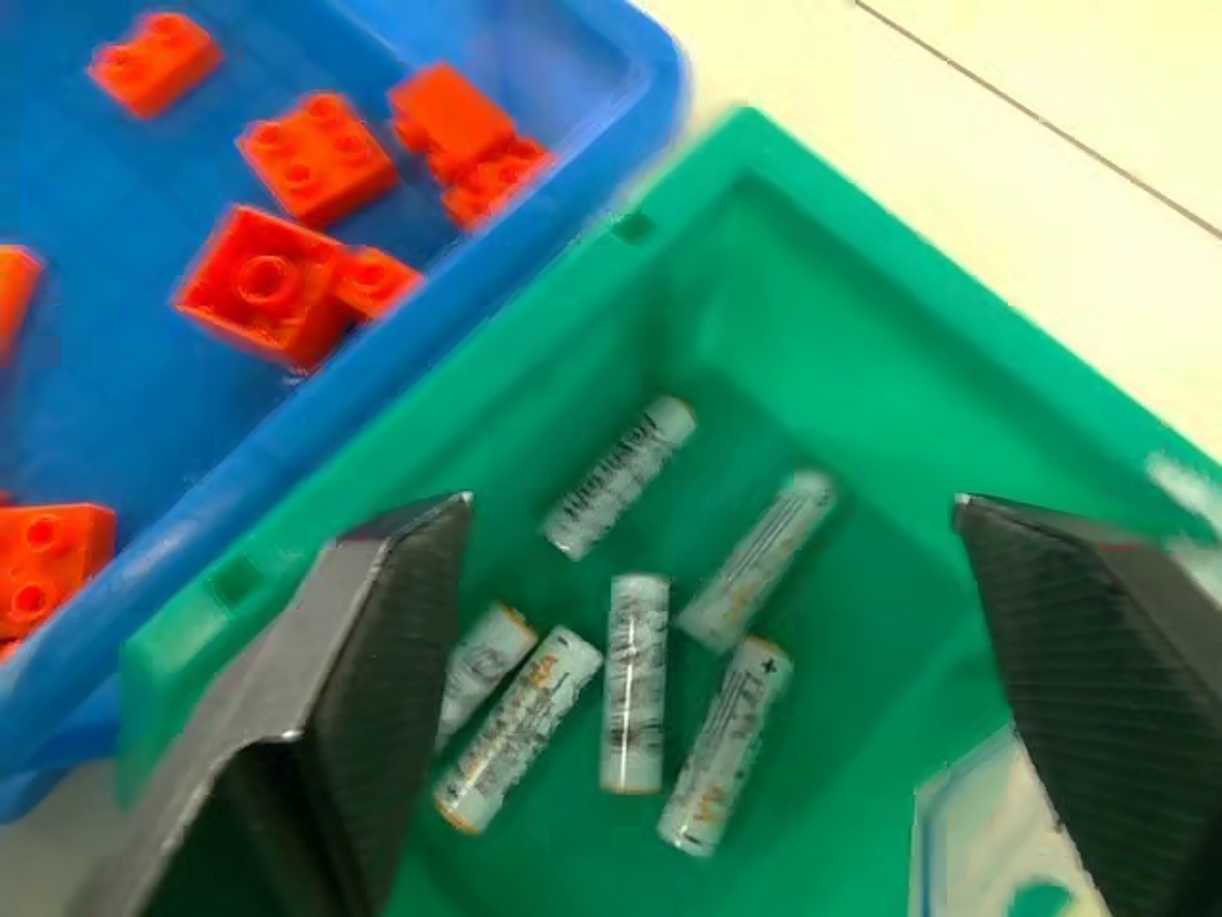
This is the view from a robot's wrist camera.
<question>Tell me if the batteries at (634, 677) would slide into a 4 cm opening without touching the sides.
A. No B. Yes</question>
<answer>B</answer>
